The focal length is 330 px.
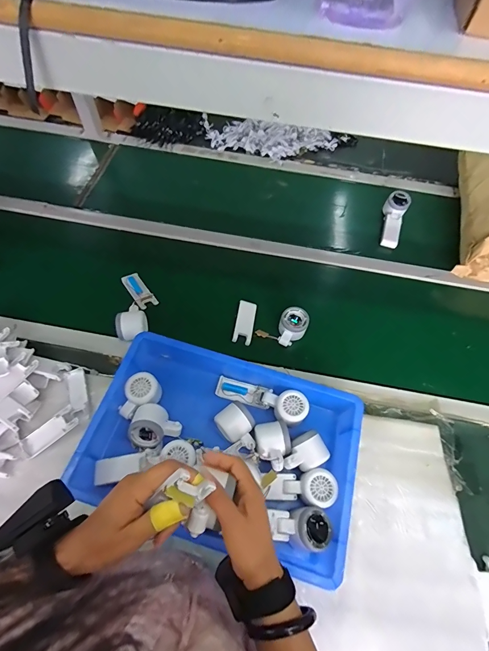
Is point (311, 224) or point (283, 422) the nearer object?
point (283, 422)

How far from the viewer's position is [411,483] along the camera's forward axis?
0.575 metres

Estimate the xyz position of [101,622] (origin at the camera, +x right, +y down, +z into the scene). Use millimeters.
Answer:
(-116, 241, 266)

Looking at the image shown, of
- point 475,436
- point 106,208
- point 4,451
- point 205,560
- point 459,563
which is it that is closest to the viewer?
point 205,560

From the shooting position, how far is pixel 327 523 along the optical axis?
0.506m

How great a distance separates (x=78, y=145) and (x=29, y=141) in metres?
0.148

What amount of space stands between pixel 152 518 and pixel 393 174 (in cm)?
111.4

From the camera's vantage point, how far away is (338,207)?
1.011 m

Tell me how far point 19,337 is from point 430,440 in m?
0.829

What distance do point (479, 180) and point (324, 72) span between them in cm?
83.0

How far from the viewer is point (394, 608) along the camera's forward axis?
0.497 meters

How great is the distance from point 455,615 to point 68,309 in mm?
1116

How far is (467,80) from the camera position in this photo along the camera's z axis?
222 millimetres

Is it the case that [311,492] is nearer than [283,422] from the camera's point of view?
Yes

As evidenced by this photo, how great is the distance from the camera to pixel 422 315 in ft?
2.529

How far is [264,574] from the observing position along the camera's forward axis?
0.319 m

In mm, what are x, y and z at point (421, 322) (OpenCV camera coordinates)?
(410, -6, 763)

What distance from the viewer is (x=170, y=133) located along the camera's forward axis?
40.73 inches

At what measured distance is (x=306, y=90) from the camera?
0.801 ft

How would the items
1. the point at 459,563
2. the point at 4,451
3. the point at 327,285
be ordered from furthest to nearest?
the point at 327,285 → the point at 4,451 → the point at 459,563

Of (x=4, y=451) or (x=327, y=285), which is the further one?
(x=327, y=285)

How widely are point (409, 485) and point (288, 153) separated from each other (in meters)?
0.937

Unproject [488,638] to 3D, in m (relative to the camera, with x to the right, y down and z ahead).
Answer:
(0.358, 0.460, 0.483)
